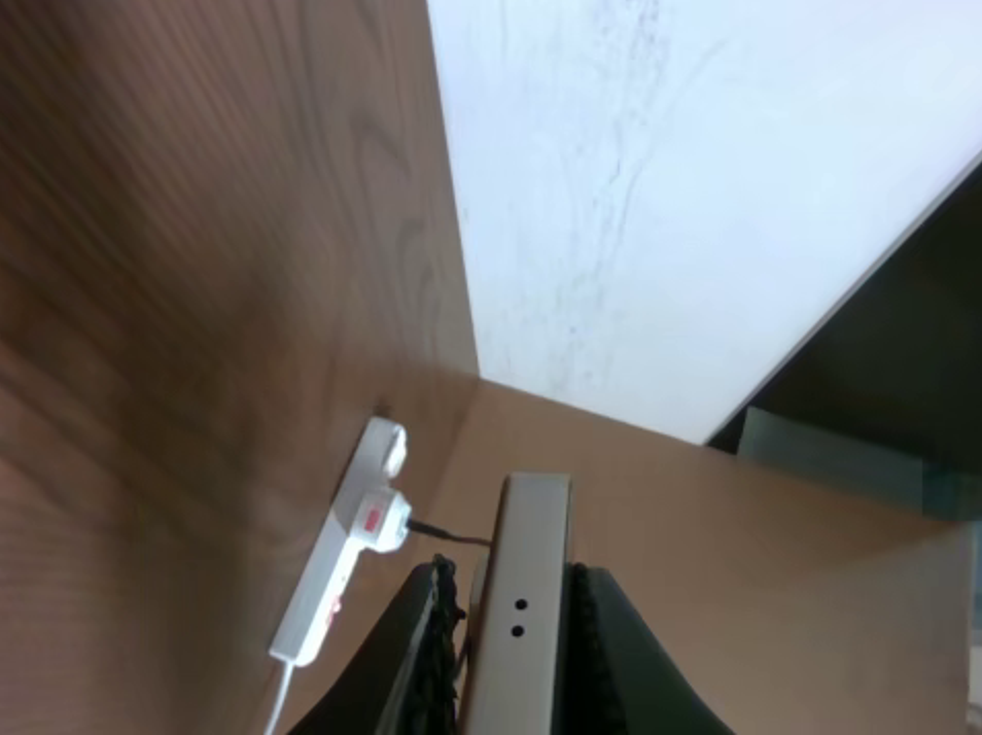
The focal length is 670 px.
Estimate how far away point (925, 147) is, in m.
0.40
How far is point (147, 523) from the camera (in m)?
0.32
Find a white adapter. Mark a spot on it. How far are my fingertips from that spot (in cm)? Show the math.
Where the fingertips would meet: pixel (525, 601), depth ≈ 9.5 cm
White adapter: pixel (365, 526), depth ≈ 55.0 cm
Ahead = object depth - fingertip depth = 55.0 - 9.5 = 45.5 cm
Right of the fingertips ≈ -13.6 cm
Down from the fingertips ≈ 9.9 cm
Distance = √(ahead² + right² + down²) = √(45.5² + (-13.6)² + 9.9²) = 48.5 cm
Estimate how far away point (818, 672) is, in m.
0.91
